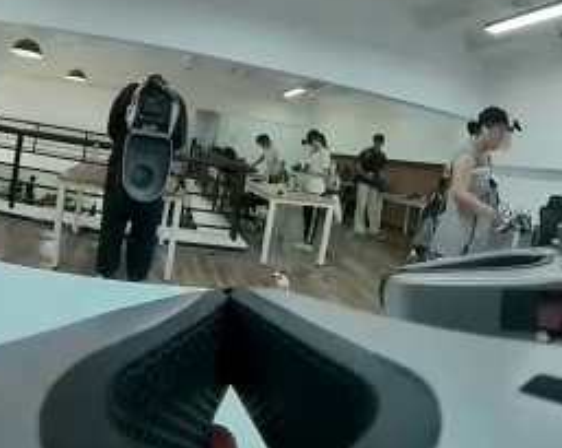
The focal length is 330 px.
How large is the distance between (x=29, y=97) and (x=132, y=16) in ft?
7.08

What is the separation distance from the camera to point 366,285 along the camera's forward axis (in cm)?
325.7

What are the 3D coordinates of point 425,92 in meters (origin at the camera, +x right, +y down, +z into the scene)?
(1.962, -1.629, 4.079)

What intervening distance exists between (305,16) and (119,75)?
8.514 ft

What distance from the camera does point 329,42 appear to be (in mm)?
3390

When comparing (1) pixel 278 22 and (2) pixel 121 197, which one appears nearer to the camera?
(2) pixel 121 197

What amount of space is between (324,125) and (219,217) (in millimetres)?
2351

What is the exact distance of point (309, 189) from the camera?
3823 millimetres

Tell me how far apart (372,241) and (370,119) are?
1.98 metres

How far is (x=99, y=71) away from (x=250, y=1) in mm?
2321

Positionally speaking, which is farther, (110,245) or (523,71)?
(523,71)

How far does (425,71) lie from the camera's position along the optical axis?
13.108ft

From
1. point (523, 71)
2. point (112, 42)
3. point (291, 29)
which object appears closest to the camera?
point (112, 42)

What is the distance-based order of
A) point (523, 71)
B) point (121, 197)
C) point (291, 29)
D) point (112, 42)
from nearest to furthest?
point (121, 197) → point (112, 42) → point (291, 29) → point (523, 71)

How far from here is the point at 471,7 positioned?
342.5 centimetres

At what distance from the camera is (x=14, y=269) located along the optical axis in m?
0.70

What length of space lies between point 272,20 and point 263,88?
1527 mm

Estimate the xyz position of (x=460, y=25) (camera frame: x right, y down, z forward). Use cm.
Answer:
(257.0, -251.9, 382.1)

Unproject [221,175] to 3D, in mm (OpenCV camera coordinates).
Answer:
(-712, -574, 3978)

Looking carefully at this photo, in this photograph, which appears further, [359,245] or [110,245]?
[359,245]

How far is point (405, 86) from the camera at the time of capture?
3.94 meters

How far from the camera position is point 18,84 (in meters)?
3.26

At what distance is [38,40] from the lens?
318.4 cm
